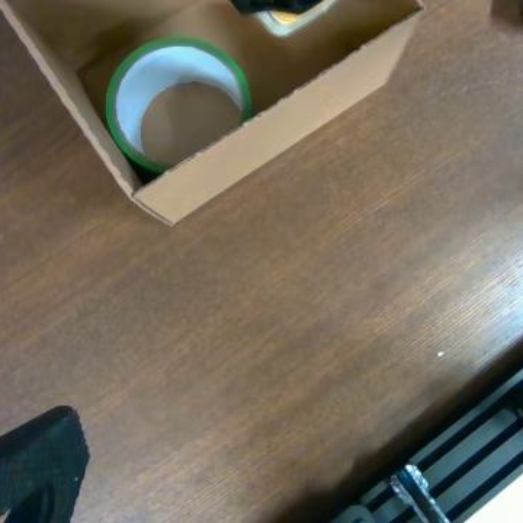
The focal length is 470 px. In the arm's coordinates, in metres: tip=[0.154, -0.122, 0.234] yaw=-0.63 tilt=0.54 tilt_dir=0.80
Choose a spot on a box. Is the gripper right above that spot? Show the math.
Box: at (76, 57)
Going straight down, the gripper lands at: (290, 333)
Gap right in the image ≈ -0.152 m
Gap up in the image ≈ 0.191 m
Image right, in the arm's axes = (cos(yaw), sin(yaw)) = (cos(-0.63), sin(-0.63)) = (0.808, -0.589)
Image up, in the arm's axes = (-sin(yaw), cos(yaw)) = (0.589, 0.808)
Move = gap right * image right + gap up * image up = -0.152 * (0.808, -0.589) + 0.191 * (0.589, 0.808) = (-0.010, 0.244) m
Goal = tip + move = (0.154, -0.122) + (-0.010, 0.244) = (0.144, 0.122) m
Length of the move = sqrt((-0.010)^2 + 0.244^2) = 0.244 m
Lined up (within 0.02 m)? 0.244 >= 0.02, so no
